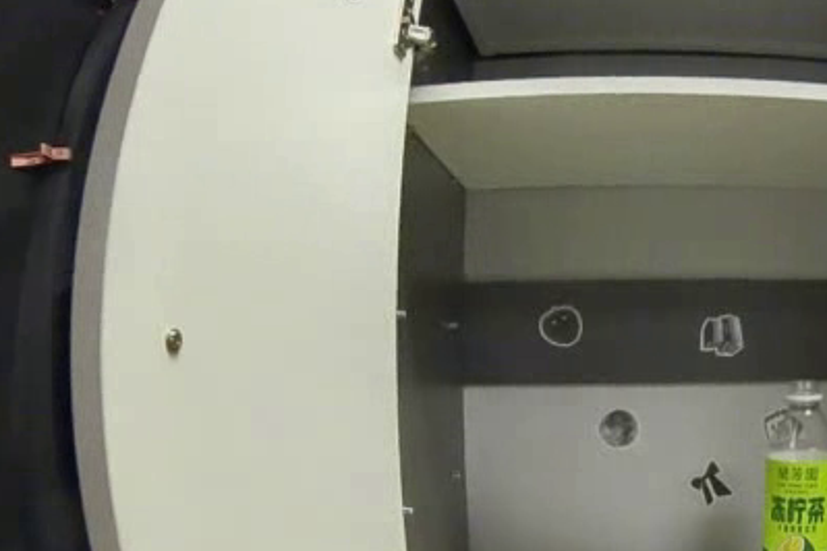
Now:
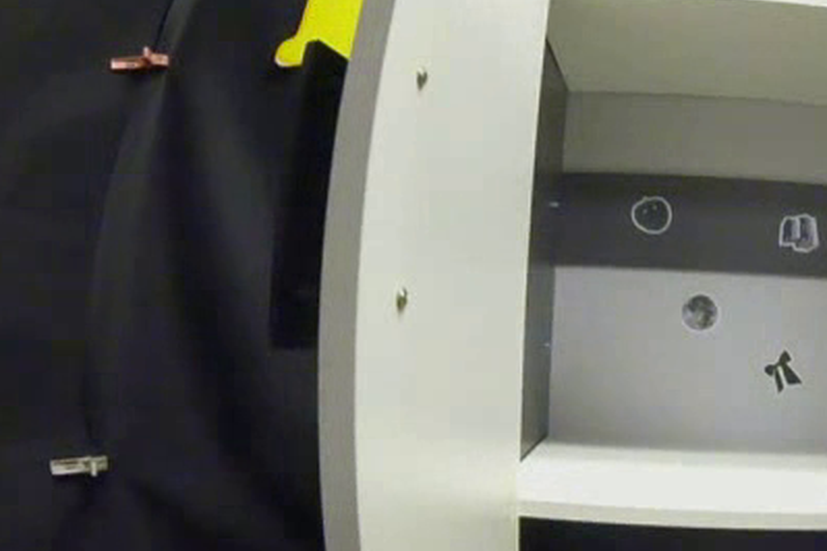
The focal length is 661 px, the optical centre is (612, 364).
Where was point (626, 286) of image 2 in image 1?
[538, 405]
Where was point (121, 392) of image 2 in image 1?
[54, 506]
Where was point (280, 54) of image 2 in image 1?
hidden
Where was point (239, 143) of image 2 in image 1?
hidden
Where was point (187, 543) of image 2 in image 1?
out of view
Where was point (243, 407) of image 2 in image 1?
hidden
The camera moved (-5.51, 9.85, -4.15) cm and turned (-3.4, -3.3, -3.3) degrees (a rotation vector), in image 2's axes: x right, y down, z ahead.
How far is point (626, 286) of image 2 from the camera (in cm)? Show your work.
Same point in image 1: (538, 405)
Lens distortion: too large to triangulate
Depth by eye ≈ 72.7 cm
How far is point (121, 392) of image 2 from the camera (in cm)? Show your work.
Same point in image 1: (54, 506)
Lens distortion: too large to triangulate
Depth by eye ≈ 80.6 cm
